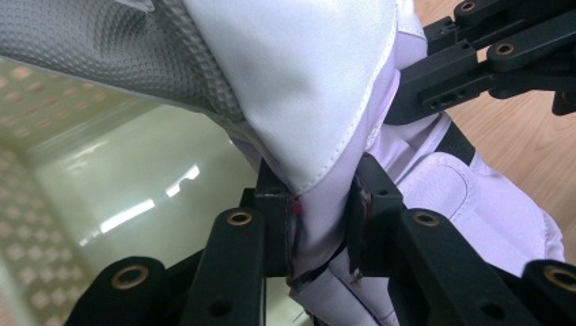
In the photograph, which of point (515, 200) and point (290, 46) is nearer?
point (290, 46)

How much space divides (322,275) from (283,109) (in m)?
0.055

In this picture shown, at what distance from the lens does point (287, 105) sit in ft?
0.232

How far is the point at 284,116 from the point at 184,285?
4.5 cm

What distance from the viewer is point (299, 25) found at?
6.5cm

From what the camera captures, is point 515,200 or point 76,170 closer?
point 515,200

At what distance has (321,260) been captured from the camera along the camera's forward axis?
0.308ft

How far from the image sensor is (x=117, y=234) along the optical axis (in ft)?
0.754

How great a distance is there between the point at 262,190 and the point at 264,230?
0.013 m

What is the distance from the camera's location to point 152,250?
0.231 metres

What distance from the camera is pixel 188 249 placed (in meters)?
0.236

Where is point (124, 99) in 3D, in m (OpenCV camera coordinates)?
(-0.146, -0.056, 0.260)

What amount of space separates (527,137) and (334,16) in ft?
1.239

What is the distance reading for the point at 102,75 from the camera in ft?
0.254

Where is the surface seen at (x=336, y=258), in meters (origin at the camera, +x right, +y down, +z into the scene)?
(0.015, 0.031, 0.094)

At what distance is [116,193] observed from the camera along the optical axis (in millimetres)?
240

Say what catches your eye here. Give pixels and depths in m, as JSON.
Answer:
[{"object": "glove", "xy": [306, 88], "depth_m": 0.070}, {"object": "basket", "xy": [102, 169], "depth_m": 0.245}]

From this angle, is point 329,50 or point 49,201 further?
point 49,201
